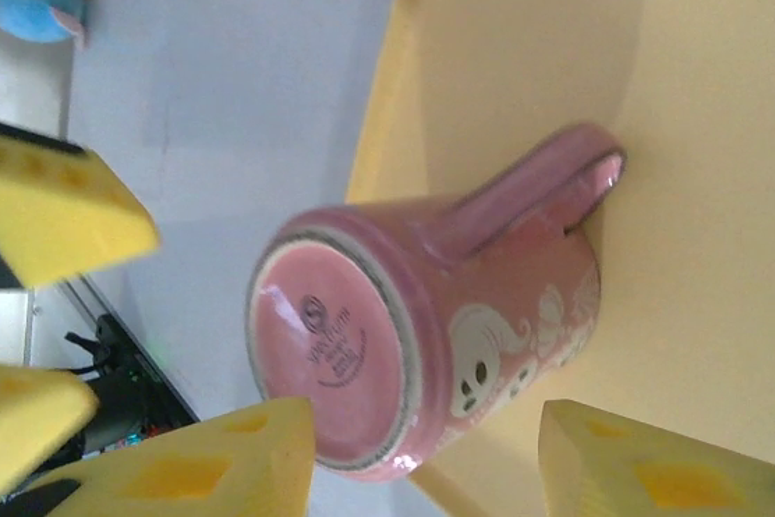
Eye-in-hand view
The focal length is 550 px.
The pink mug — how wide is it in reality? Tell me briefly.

Maybe 0.069 m.

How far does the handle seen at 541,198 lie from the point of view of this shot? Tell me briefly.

Roughly 0.170 m.

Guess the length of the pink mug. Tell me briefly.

I'd say 0.138 m.

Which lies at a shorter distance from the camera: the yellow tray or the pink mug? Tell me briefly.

The nearer one is the pink mug.

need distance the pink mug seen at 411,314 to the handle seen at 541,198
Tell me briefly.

~0.057 m

